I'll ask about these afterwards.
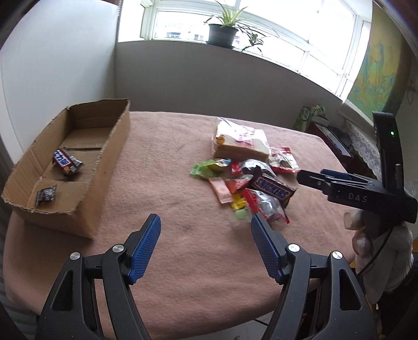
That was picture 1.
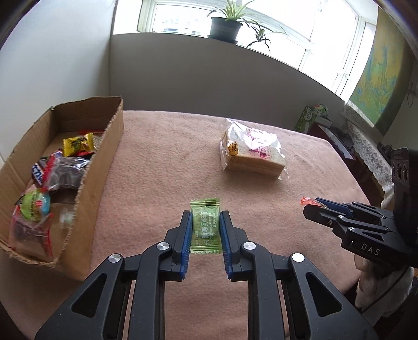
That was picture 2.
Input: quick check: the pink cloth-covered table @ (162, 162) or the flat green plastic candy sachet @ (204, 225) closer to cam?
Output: Between the flat green plastic candy sachet @ (204, 225) and the pink cloth-covered table @ (162, 162), the nearer to the camera turns out to be the flat green plastic candy sachet.
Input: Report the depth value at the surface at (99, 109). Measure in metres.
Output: The surface at (99, 109) is at a depth of 0.222 m.
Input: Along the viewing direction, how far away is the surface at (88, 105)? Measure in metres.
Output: The scene depth at the surface at (88, 105) is 0.211 m.
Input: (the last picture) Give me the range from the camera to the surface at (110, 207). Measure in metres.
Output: The surface at (110, 207) is at a depth of 0.160 m.
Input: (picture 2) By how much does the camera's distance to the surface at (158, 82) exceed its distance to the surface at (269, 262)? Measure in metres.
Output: The additional distance from the camera to the surface at (158, 82), beyond the surface at (269, 262), is 0.570 m.
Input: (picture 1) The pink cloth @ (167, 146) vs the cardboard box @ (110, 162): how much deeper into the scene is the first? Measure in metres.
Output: The additional distance from the camera to the pink cloth @ (167, 146), beyond the cardboard box @ (110, 162), is 0.093 m.
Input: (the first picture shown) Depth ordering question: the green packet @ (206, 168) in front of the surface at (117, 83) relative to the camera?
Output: Yes
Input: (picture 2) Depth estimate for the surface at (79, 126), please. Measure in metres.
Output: The camera is separated from the surface at (79, 126) by 0.228 m.
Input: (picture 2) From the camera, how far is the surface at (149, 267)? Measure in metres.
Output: From the look of it, the surface at (149, 267) is 0.061 m from the camera.
